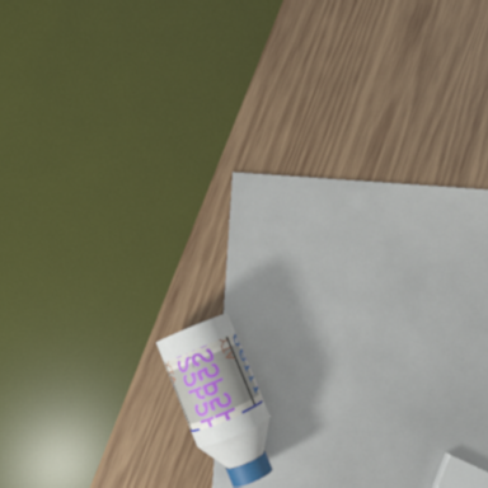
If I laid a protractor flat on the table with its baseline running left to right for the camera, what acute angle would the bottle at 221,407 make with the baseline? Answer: about 67°
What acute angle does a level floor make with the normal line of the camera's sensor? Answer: about 81°
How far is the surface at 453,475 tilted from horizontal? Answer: about 0°
